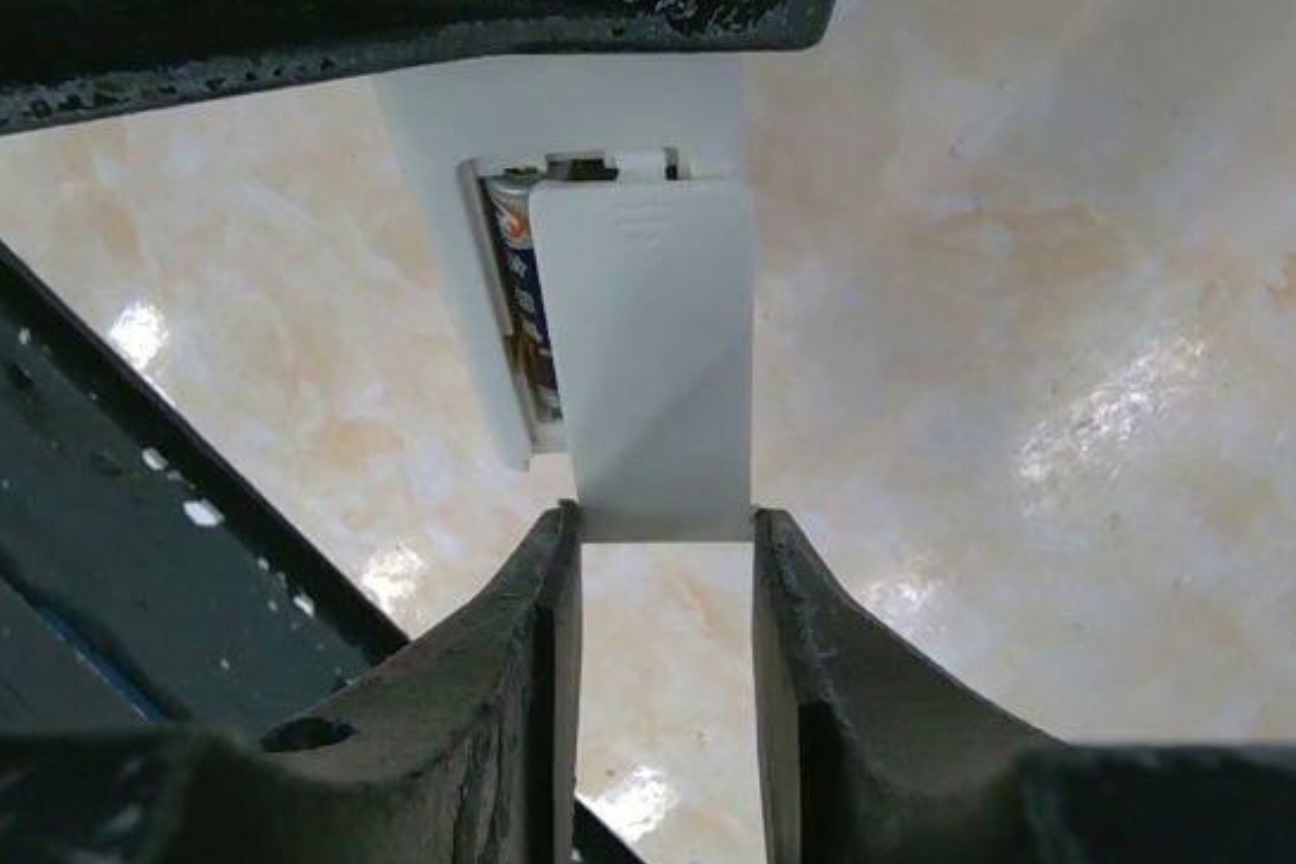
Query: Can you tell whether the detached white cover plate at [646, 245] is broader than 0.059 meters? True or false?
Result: False
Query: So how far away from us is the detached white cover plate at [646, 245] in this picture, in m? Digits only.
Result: 0.116
